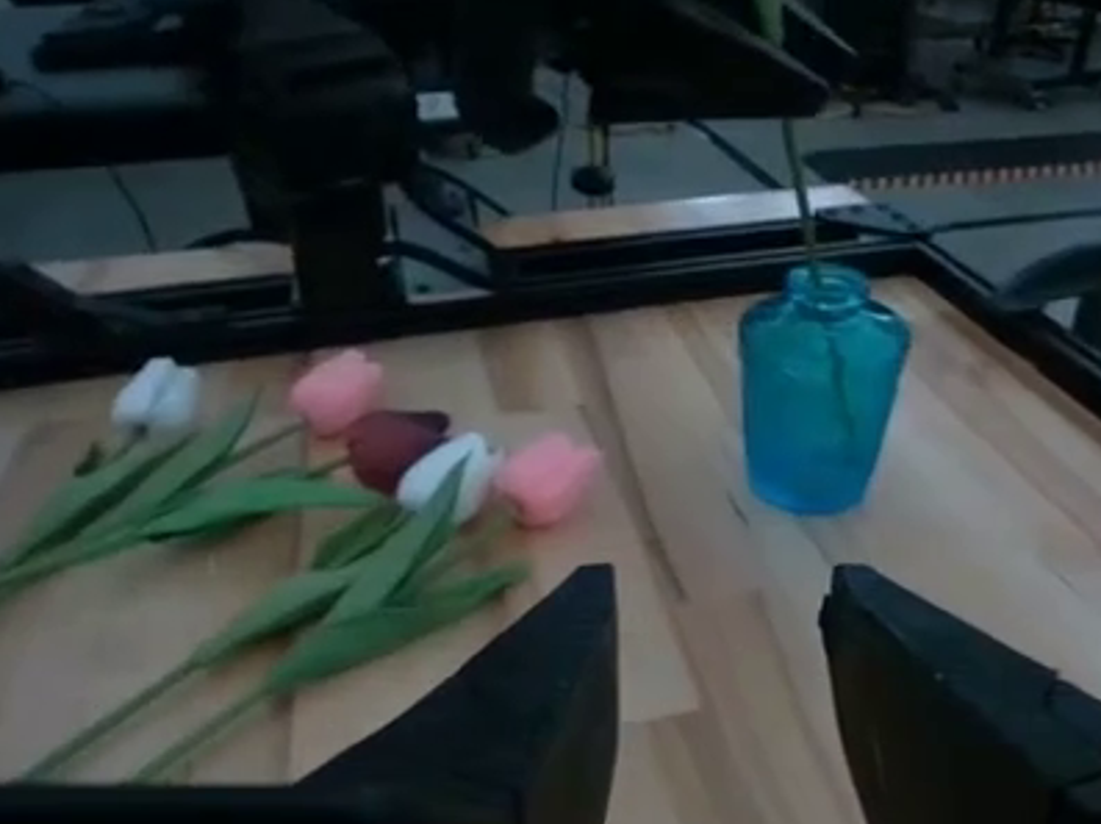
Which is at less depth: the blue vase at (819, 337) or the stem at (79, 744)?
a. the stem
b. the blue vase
a. the stem
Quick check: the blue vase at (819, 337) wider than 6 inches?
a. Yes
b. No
b. No
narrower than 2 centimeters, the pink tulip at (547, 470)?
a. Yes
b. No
b. No
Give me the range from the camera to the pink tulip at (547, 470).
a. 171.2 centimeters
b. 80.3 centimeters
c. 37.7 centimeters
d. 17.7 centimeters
c. 37.7 centimeters
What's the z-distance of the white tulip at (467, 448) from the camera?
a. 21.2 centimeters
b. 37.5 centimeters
b. 37.5 centimeters
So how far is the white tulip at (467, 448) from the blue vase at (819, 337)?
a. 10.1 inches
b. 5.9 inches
b. 5.9 inches
